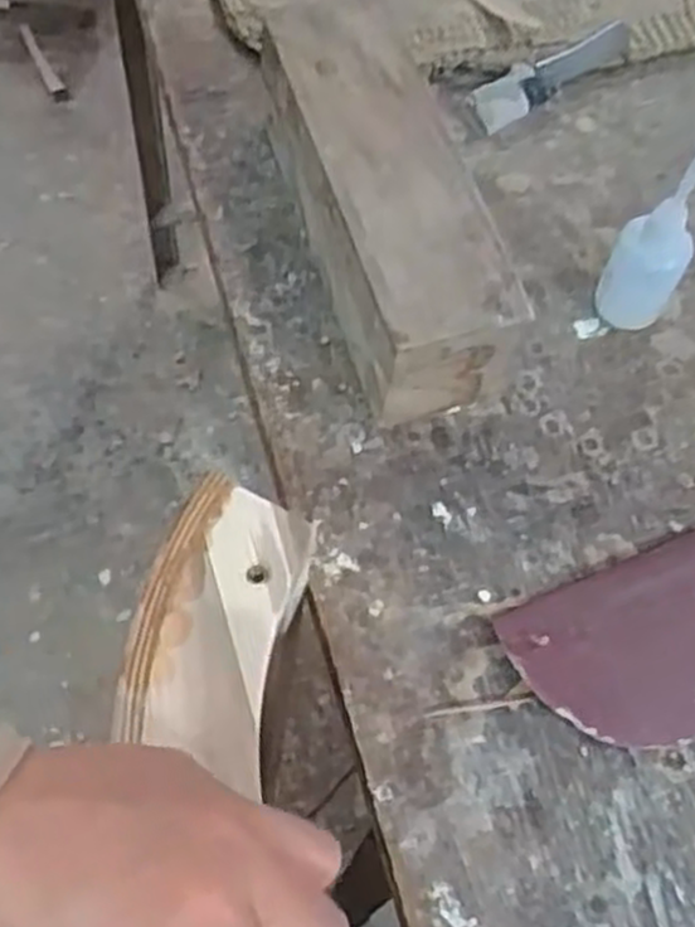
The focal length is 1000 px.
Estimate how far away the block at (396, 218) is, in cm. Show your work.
Edge pixels: (318, 10), (465, 406)
Actual size parallel to the image plane ≈ 20.4 cm
Size in pixels = √((465 - 318)² + (406 - 10)²) = 422 px
Distance = focal length · actual size / size in pixels = 1000 · 20.4 / 422 = 48.3 cm
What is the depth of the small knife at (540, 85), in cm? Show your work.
Edge pixels: (475, 116), (629, 31)
Actual size parallel to the image plane ≈ 9.8 cm
Size in pixels = √((629 - 475)² + (116 - 31)²) = 176 px
Distance = focal length · actual size / size in pixels = 1000 · 9.8 / 176 = 55.7 cm
